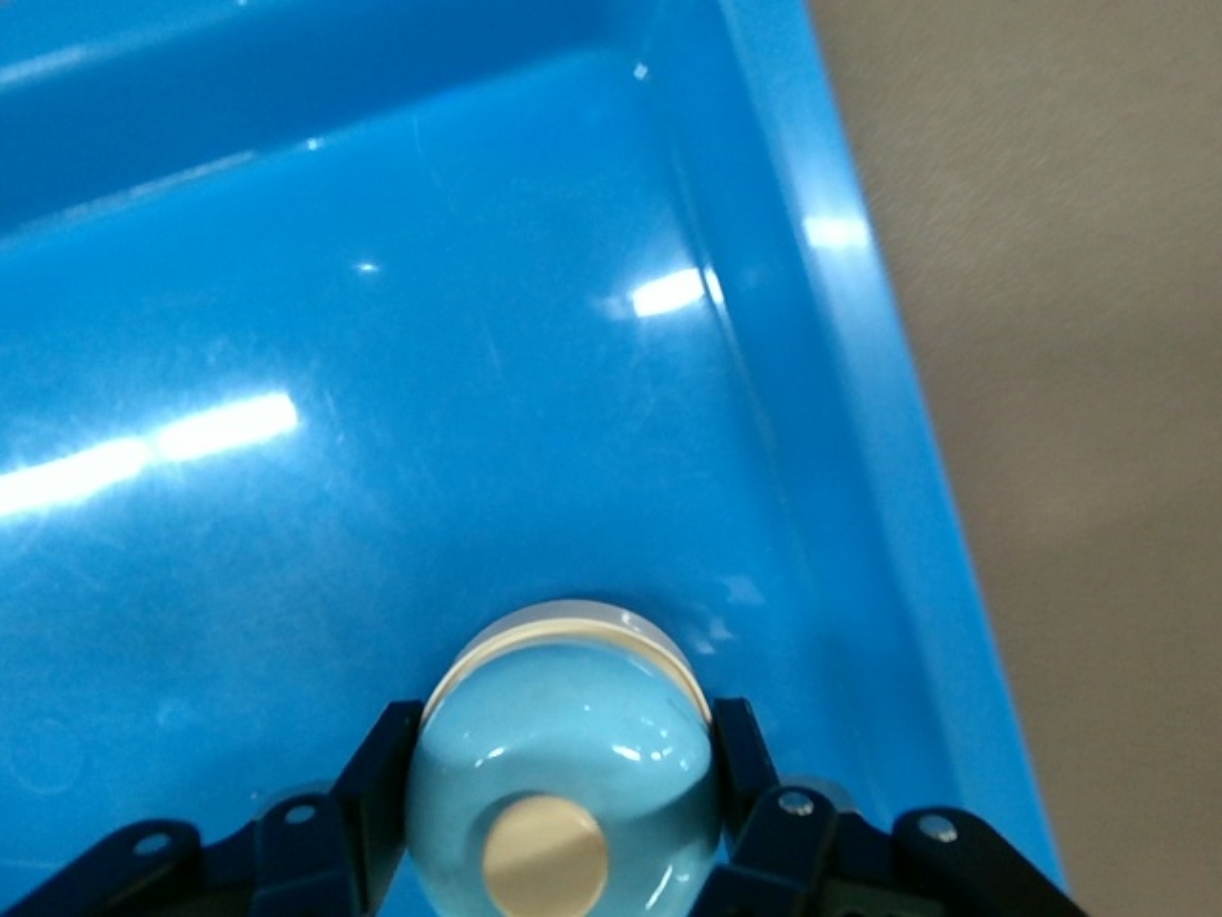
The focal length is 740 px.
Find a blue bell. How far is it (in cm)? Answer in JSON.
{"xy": [564, 765], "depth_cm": 11.9}
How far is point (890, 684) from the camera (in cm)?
14.8
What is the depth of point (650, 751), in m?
0.122
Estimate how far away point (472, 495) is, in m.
0.161
